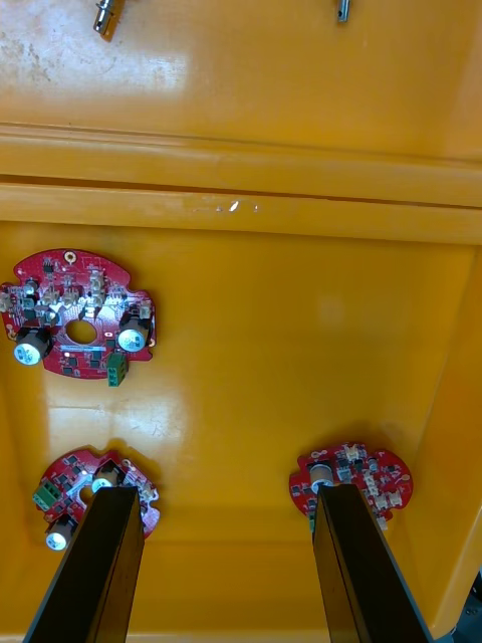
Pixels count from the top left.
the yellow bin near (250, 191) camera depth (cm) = 16.1
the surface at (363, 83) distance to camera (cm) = 20.4
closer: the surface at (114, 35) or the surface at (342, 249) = surface at (114, 35)
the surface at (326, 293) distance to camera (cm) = 24.7
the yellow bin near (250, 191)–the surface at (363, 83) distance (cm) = 10.2
